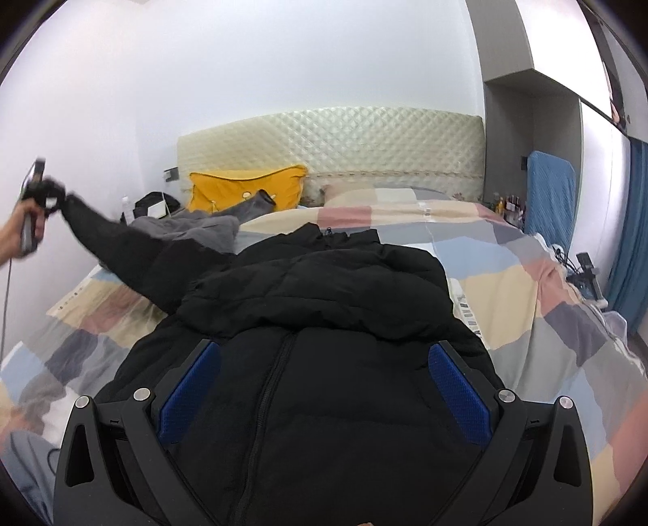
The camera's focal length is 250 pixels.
**Question:** distance camera the point at 395,174
**Answer:** about 44.5 inches

**Question:** Check whether the point at 426,444 lies at a greater depth than the black padded jacket seen at 324,307.
**Answer:** no

**Question:** which is nearer, the point at 416,387 or the point at 452,320
**Answer:** the point at 416,387

**Question:** camera to the point at 199,186 distance pls
**Answer:** about 44.8 inches

**Question:** Give me the range from the camera to the point at 301,263.
**Answer:** about 17.1 inches

**Question:** depth of the point at 328,183
**Answer:** about 46.8 inches

